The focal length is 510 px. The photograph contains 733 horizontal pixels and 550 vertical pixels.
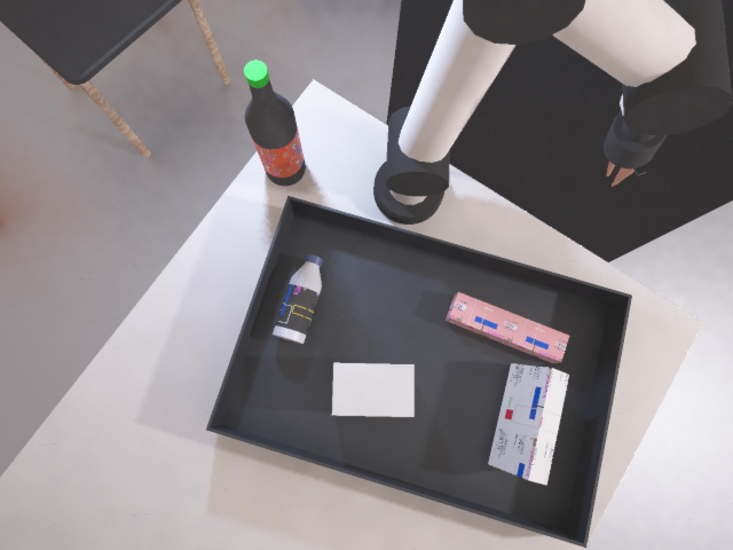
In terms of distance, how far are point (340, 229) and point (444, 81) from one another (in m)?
0.42

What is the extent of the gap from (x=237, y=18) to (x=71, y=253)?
3.329 feet

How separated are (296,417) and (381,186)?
0.43 meters

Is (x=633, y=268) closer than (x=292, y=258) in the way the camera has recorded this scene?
No

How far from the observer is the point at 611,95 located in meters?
1.09

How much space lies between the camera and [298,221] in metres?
0.94

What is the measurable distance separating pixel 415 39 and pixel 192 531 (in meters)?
1.19

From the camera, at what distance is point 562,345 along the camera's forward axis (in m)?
0.87

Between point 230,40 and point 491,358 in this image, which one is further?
point 230,40

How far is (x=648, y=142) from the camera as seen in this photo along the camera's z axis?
0.68 metres

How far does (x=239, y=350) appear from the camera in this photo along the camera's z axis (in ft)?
2.75

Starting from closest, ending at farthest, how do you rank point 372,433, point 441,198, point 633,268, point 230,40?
1. point 372,433
2. point 441,198
3. point 633,268
4. point 230,40

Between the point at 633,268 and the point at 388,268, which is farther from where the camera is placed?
the point at 633,268

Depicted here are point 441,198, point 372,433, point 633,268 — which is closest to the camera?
point 372,433

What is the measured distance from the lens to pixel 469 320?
873 millimetres

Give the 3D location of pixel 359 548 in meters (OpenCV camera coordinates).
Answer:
(-0.012, 0.440, 0.829)

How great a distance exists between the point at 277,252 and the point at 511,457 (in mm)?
512

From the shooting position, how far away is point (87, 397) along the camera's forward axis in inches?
34.26

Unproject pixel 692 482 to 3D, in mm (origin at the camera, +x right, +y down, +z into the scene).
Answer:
(989, 631, 1563)

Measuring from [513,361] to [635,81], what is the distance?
50.8 cm

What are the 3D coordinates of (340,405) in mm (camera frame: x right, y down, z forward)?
(-39, 198, 786)

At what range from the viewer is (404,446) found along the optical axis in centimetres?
86.2

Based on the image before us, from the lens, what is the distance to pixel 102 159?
1746 millimetres
